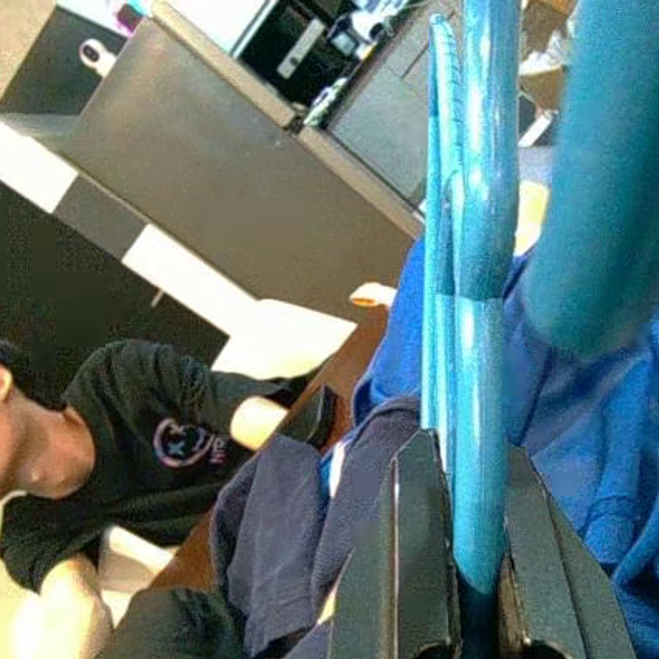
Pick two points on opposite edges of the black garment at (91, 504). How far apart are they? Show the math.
Real size ≈ 37.1 cm
Edge pixels: (28, 586), (202, 364)
Size in the image = √((202 − 28)² + (586 − 364)²) = 282 px
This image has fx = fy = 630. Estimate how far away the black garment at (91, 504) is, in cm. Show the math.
Depth = focal length × real size ÷ size in the image = 630 × 37.1 ÷ 282 = 82.9 cm
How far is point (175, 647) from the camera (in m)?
0.238
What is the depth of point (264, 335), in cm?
113.4
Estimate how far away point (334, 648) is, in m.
0.066
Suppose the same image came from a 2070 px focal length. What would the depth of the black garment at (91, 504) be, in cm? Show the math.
Depth = focal length × real size ÷ size in the image = 2070 × 37.1 ÷ 282 = 272.3 cm
